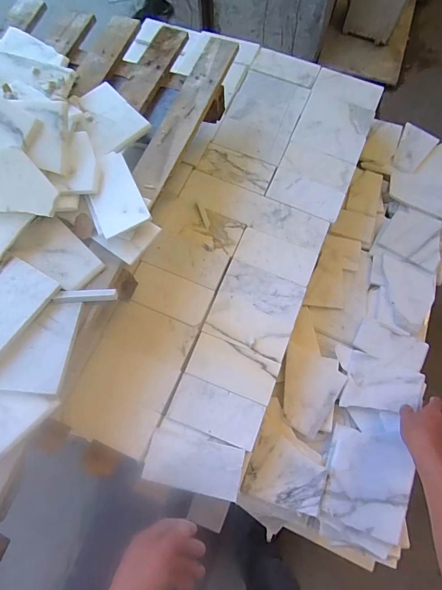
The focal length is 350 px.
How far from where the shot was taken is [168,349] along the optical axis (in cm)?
60.9

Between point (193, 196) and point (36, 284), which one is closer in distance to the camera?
point (36, 284)

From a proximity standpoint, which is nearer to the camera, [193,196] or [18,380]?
[18,380]

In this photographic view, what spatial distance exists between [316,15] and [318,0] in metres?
0.066

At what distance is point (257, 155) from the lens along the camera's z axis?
2.463ft

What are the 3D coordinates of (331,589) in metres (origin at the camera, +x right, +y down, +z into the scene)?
(0.401, 1.071, 1.273)

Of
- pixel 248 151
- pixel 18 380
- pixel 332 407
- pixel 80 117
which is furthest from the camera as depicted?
pixel 248 151

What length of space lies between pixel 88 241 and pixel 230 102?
1.658 ft

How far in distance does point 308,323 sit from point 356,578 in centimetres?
112.9

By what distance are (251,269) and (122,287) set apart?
0.247m

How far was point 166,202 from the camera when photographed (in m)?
0.694

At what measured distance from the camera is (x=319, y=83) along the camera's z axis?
83.0 centimetres

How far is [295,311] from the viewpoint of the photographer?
64.2cm

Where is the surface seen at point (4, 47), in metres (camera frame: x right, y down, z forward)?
(-0.393, -0.448, 0.635)

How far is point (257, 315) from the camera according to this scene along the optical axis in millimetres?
632

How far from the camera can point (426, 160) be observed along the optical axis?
91.3 cm

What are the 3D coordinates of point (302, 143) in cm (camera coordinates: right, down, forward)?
(17.9, -33.1, 76.8)

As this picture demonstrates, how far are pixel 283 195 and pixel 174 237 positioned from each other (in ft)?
0.789

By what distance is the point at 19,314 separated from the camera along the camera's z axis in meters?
0.471

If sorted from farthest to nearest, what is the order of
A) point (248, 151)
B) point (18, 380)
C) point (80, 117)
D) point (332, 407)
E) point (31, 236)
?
1. point (248, 151)
2. point (332, 407)
3. point (80, 117)
4. point (31, 236)
5. point (18, 380)

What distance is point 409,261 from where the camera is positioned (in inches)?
31.75

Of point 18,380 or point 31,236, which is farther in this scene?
point 31,236

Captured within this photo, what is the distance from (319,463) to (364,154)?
76.3 centimetres
